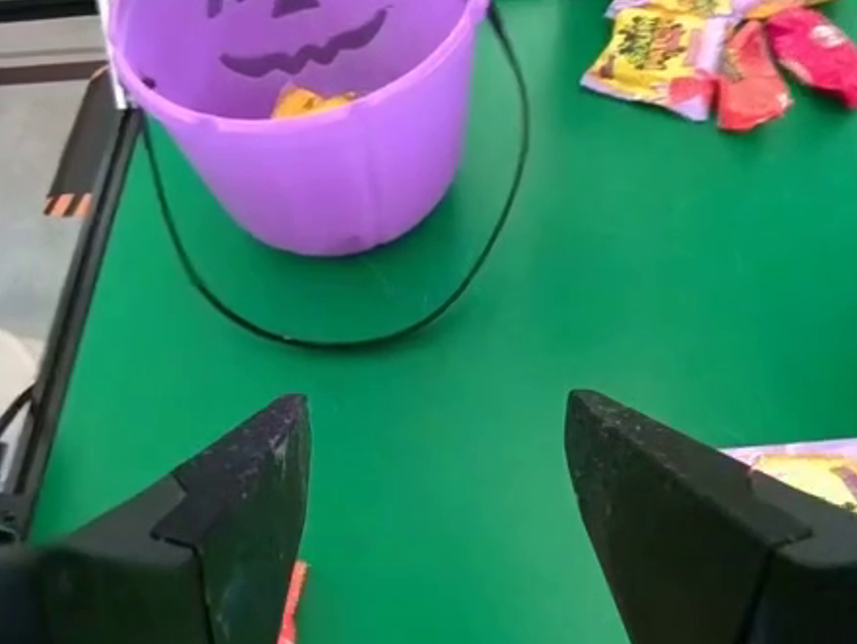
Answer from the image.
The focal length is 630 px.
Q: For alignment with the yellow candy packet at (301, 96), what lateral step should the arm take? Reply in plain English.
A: 2.3 inches left or so.
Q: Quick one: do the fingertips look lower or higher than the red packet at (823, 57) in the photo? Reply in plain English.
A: The fingertips are lower in the photo.
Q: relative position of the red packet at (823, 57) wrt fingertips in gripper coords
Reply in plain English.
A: Approximately 10.2 inches right, 2.9 inches up and 12.2 inches forward.
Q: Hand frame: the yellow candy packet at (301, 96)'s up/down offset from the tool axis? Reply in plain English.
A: I'd say 2.0 inches up.
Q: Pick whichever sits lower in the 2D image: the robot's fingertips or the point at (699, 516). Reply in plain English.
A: The point at (699, 516) is lower in the 2D image.
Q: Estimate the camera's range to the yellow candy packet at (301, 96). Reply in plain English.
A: That's 16.0 inches.
